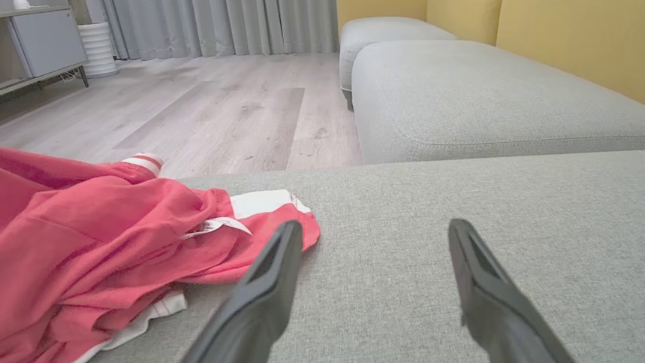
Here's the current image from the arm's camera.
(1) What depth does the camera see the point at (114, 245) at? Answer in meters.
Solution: ~0.219 m
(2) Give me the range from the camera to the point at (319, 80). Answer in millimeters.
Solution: ~2516 mm
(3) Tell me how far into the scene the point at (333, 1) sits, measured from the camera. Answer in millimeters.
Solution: ~3459 mm
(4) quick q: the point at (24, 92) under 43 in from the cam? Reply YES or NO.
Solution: NO
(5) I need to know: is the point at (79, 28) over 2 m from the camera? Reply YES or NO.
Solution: YES
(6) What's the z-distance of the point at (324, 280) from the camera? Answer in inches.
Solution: ~9.9 in
